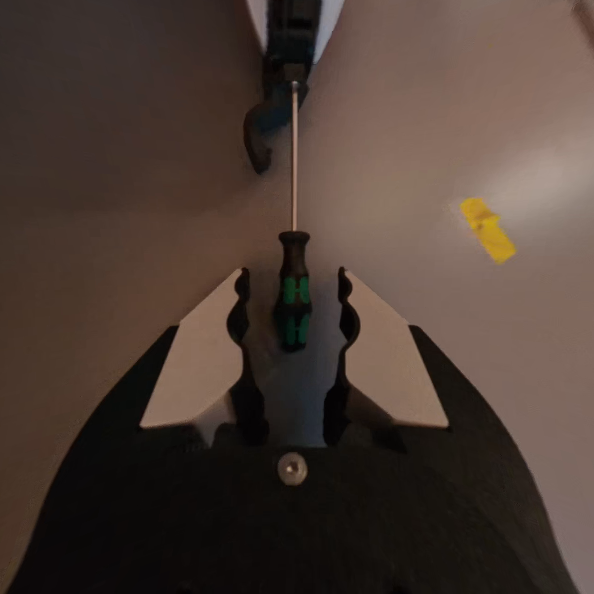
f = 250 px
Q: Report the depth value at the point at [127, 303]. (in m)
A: Depth: 0.14 m.
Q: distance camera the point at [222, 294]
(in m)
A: Looks like 0.11 m.
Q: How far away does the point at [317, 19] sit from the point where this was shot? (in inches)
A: Roughly 5 in.
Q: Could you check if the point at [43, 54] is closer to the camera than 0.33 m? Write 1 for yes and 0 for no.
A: 1
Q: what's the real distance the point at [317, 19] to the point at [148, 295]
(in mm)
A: Looks like 161 mm.
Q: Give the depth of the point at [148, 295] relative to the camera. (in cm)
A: That's 14 cm.
